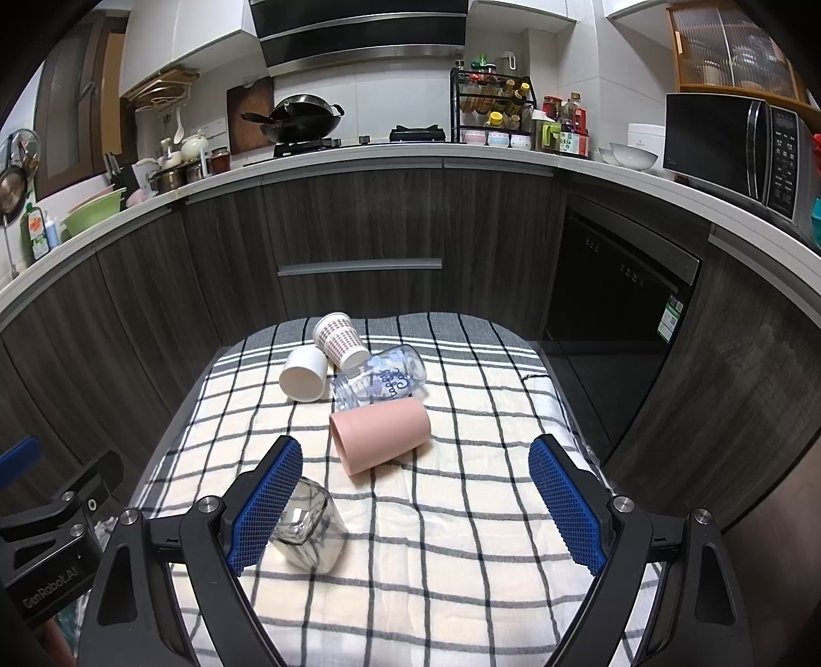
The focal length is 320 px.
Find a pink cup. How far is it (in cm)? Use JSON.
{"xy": [374, 434], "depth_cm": 33.2}
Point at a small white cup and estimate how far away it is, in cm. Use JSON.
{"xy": [303, 376], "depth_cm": 42.8}
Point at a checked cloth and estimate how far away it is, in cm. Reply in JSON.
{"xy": [454, 568], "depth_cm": 25.7}
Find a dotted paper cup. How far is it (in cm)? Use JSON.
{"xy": [337, 339], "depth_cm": 48.7}
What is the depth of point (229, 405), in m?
0.445
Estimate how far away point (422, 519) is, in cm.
30.6
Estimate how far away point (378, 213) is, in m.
0.954
